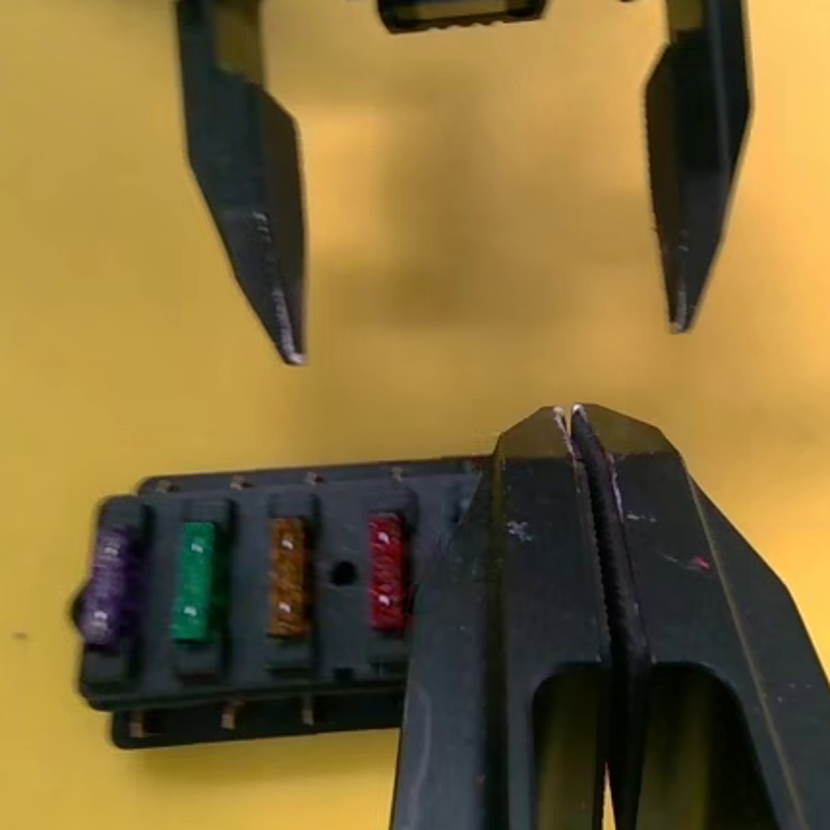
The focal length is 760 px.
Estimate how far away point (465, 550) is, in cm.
7.0
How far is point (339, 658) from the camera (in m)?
0.14
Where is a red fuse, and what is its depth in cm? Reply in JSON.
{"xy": [389, 589], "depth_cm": 13.8}
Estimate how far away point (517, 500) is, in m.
0.07
